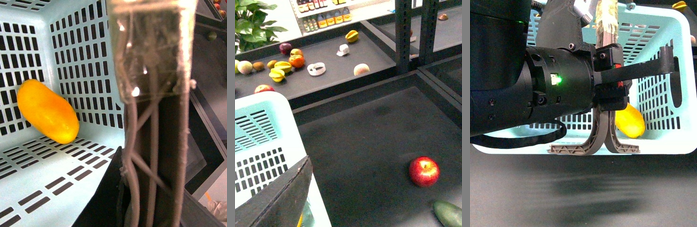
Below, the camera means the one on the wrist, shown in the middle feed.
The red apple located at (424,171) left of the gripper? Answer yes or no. No.
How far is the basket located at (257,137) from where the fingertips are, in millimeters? My estimate: 388 mm.
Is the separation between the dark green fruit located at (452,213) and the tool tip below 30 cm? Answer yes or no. No.
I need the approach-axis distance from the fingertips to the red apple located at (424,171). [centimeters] 27.9 cm or so.
